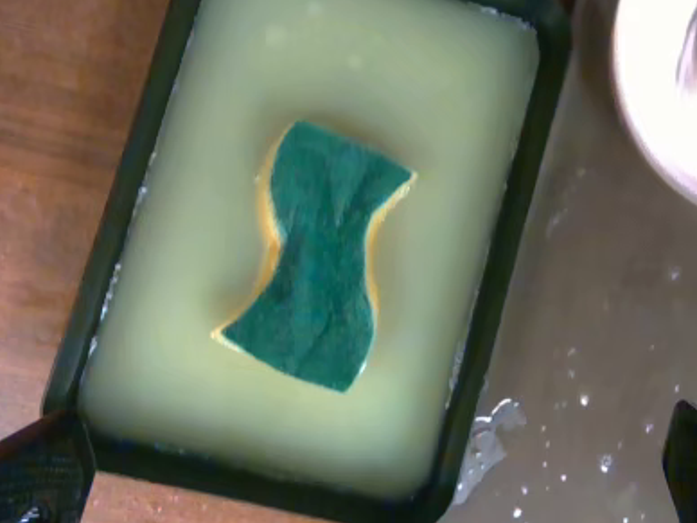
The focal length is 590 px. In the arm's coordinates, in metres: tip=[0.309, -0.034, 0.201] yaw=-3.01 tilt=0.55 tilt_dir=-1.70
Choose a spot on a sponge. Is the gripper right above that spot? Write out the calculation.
Sponge: pixel (302, 329)
Going straight down, the gripper lands at: (317, 325)
Error right in the image ~ -0.007 m
Error up in the image ~ -0.002 m
Image right, in the arm's axes = (cos(yaw), sin(yaw)) = (cos(-3.01), sin(-3.01)) = (-0.991, -0.131)
Image up, in the arm's axes = (-sin(yaw), cos(yaw)) = (0.131, -0.991)
Move = error right * image right + error up * image up = -0.007 * (-0.991, -0.131) + (-0.002) * (0.131, -0.991) = (0.007, 0.003) m
Goal = tip + move = (0.309, -0.034) + (0.007, 0.003) = (0.316, -0.031) m
Distance to move = sqrt(0.007**2 + 0.003**2) = 0.008 m
Lined up (within 0.02 m)? 0.008 < 0.02, so yes
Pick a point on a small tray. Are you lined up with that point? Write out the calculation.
Small tray: pixel (291, 498)
Going straight down, the gripper lands at: (317, 325)
Error right in the image ~ -0.011 m
Error up in the image ~ -0.090 m
Image right, in the arm's axes = (cos(yaw), sin(yaw)) = (cos(-3.01), sin(-3.01)) = (-0.991, -0.131)
Image up, in the arm's axes = (-sin(yaw), cos(yaw)) = (0.131, -0.991)
Move = error right * image right + error up * image up = -0.011 * (-0.991, -0.131) + (-0.090) * (0.131, -0.991) = (-0.001, 0.091) m
Goal = tip + move = (0.309, -0.034) + (-0.001, 0.091) = (0.308, 0.057) m
Distance to move = sqrt((-0.001)**2 + 0.091**2) = 0.091 m
Lined up (within 0.02 m)? 0.091 >= 0.02, so no
